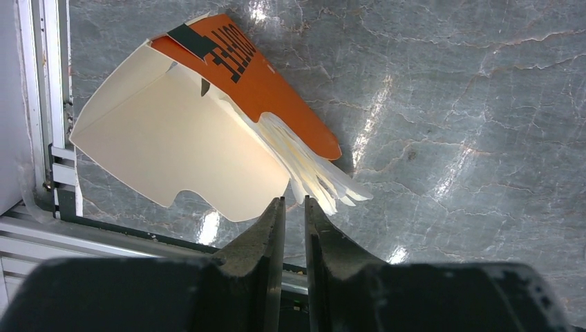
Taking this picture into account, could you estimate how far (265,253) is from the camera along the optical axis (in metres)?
0.080

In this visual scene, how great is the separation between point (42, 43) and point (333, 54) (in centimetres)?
23.0

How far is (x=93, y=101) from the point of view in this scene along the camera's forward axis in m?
0.110

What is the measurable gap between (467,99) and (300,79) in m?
0.137

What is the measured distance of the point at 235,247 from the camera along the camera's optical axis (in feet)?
0.281

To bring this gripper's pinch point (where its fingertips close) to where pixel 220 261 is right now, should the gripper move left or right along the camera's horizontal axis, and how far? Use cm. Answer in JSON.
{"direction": "left", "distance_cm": 1.7}

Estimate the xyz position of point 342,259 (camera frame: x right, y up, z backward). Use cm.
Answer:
(1.1, -2.3, -7.6)

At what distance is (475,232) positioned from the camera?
31.0cm

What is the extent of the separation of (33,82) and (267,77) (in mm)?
218

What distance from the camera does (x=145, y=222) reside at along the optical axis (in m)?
0.294

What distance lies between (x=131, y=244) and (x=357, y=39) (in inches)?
11.72

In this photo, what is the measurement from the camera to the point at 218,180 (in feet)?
0.599

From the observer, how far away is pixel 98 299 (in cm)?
3.0

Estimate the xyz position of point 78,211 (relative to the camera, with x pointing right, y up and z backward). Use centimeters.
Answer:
(-21.2, -4.3, -28.6)

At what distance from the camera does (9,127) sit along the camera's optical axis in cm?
26.2

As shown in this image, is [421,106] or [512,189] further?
[512,189]

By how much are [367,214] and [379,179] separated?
41 mm

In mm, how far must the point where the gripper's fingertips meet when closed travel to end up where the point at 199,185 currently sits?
57

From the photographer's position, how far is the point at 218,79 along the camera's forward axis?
0.118 m

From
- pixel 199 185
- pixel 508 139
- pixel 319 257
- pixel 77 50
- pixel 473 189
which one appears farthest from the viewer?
pixel 473 189

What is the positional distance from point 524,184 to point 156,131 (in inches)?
12.58

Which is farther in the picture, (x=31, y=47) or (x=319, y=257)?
(x=31, y=47)

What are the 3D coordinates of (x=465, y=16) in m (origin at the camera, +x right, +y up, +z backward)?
(0.120, 0.107, -0.212)

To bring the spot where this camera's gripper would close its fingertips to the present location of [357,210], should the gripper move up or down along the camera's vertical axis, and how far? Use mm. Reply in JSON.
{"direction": "down", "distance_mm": 24}

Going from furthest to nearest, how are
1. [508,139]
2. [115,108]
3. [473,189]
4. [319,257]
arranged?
[473,189]
[508,139]
[115,108]
[319,257]

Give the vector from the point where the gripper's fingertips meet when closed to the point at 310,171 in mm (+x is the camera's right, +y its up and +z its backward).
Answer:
(8, 16, -6)

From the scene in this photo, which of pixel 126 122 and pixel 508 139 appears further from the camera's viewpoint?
pixel 508 139
